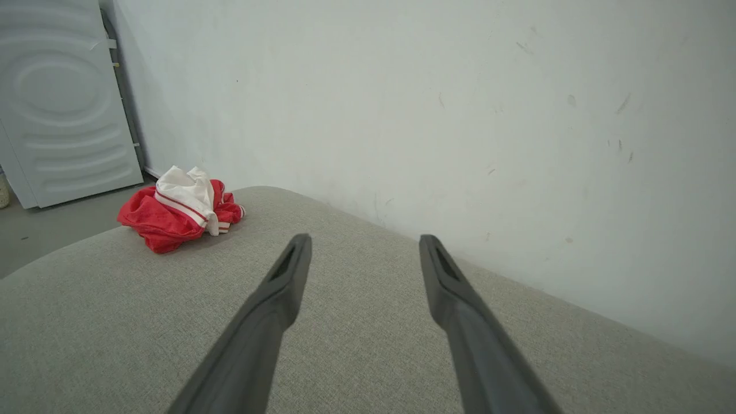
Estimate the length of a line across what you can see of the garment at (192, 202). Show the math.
Physical size ≈ 13.9 cm
Opposite edges: (145, 241), (219, 181)
Size in pixels = sqrt((219 - 145)^2 + (241 - 181)^2) = 95 px
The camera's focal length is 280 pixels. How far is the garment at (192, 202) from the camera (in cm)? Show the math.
Distance from the camera = focal length * physical size / size in pixels = 280 * 13.9 / 95 = 41.0 cm
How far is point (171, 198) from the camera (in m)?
0.416
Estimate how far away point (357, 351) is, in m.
0.274
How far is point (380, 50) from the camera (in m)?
0.555
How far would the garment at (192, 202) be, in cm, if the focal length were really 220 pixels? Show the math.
Distance from the camera = focal length * physical size / size in pixels = 220 * 13.9 / 95 = 32.2 cm
